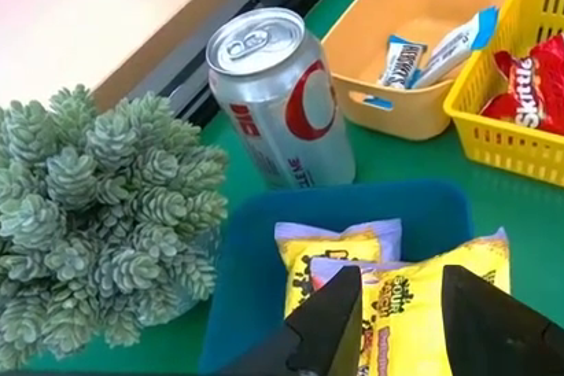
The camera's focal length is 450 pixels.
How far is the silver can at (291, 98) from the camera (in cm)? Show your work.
Real size ~ 5.8 cm
Opposite edges: (229, 117), (332, 87)
Size in pixels = sqrt((332 - 229)**2 + (117 - 87)**2) = 107 px
Distance from the camera = focal length * real size / size in pixels = 450 * 5.8 / 107 = 24.4 cm
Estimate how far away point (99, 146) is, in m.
0.196
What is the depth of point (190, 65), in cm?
45.1
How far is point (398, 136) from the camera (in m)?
0.328
